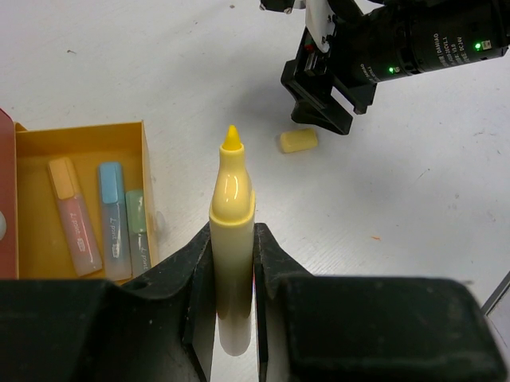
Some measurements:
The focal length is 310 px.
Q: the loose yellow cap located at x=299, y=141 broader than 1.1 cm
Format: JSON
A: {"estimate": true}
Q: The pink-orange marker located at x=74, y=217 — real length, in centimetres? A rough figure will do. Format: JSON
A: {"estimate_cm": 11}
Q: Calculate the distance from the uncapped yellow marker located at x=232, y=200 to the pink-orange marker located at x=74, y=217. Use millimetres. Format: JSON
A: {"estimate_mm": 253}
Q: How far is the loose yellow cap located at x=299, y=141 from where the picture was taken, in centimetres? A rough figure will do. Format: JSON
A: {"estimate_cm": 36}
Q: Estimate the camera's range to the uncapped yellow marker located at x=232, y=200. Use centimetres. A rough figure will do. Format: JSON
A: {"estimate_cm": 9}
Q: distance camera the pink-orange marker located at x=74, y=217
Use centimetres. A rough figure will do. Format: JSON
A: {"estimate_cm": 29}
